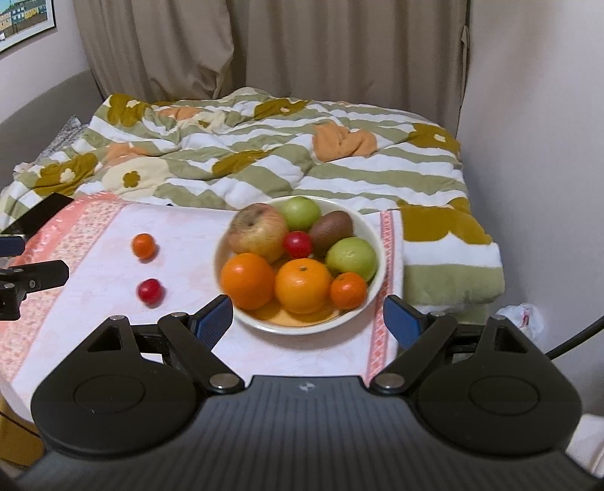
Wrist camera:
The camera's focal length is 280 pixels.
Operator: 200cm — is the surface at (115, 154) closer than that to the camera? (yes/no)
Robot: Yes
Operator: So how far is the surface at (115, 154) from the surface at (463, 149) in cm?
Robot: 146.7cm
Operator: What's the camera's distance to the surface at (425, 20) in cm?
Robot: 92.5cm
